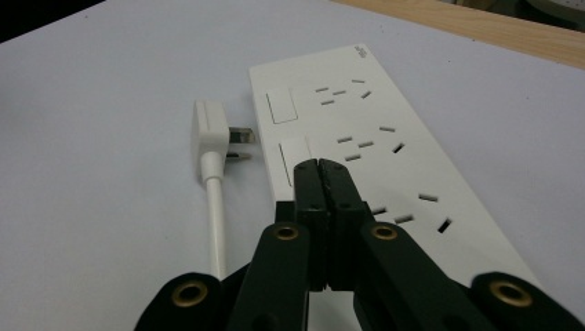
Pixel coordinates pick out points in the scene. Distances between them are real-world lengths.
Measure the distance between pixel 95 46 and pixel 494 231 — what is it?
37.5cm

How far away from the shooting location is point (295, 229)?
72mm

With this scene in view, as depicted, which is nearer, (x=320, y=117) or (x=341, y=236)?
(x=341, y=236)

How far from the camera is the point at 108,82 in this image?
263mm

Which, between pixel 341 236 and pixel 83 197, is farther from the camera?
pixel 83 197

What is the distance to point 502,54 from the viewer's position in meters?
0.22

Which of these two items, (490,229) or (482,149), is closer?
(490,229)

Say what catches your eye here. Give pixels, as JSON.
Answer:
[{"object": "switch", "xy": [293, 157]}]

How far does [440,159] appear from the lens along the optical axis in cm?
14.1

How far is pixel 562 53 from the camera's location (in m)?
0.25

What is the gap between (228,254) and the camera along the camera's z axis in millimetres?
149

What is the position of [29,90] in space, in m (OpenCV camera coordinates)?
(-0.237, -0.068, 0.268)

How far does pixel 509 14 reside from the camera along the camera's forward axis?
1.34m

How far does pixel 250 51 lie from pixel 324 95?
0.12m

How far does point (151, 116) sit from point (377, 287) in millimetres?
215

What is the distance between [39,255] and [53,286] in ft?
0.08

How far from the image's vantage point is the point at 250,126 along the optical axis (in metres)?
0.21

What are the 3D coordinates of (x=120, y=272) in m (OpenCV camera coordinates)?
(-0.086, 0.054, 0.149)
